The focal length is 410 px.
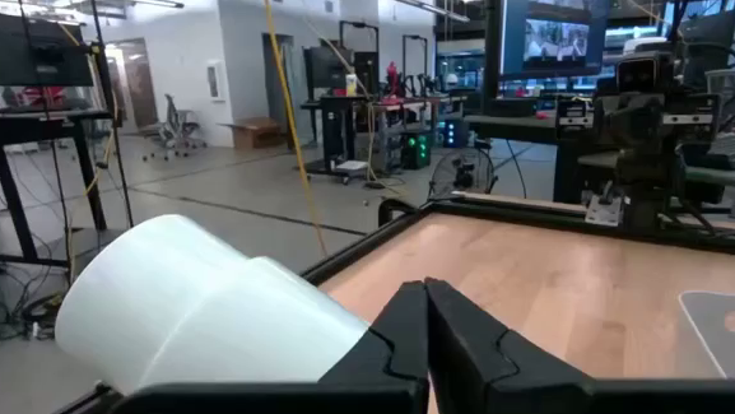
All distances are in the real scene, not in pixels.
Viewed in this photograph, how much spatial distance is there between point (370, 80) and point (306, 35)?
57.64 inches

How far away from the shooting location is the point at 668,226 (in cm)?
67.0

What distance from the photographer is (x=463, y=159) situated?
3.712 meters

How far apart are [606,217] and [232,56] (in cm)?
621.4

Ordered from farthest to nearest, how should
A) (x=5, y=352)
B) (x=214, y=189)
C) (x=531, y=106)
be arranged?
(x=214, y=189) → (x=5, y=352) → (x=531, y=106)

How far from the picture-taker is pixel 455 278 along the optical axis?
56.4 cm

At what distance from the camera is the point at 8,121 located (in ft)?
7.359

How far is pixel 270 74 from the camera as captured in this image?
6399 mm

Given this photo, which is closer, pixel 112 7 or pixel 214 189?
pixel 214 189

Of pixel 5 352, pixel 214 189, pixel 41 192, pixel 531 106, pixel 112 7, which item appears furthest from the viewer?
pixel 112 7

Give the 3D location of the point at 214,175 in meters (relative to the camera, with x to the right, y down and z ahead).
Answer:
(-1.883, -0.389, 5.157)

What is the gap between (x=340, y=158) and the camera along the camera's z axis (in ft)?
17.164

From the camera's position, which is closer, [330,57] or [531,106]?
[531,106]

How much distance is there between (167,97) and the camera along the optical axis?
19.769 ft

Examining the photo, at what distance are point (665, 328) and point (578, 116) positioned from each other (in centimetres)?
29.1

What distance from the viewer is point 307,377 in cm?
18.5

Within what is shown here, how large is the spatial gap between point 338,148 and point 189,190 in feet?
5.866

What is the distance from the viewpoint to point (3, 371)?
1816 millimetres

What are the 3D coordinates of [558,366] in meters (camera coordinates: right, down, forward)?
(0.029, 0.024, 0.061)

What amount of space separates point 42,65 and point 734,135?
2.895 m

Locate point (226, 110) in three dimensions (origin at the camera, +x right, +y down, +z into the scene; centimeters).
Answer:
(-207.4, -141.8, 615.7)

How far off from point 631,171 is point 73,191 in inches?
161.13

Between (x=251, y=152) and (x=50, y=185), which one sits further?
(x=251, y=152)
